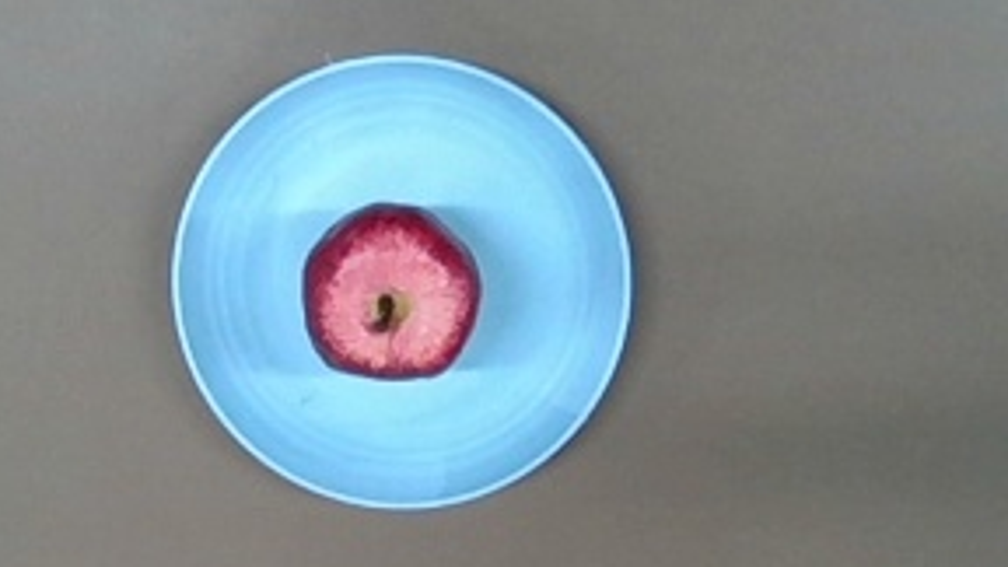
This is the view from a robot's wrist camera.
Which would be more likely to stick out past the edges of a small coaster if placed on it, the apple or the blue plate @ (x=439, y=134)? Answer: The blue plate.
Would it be wrong to call the apple the smaller one compared with the blue plate @ (x=439, y=134)? Answer: No.
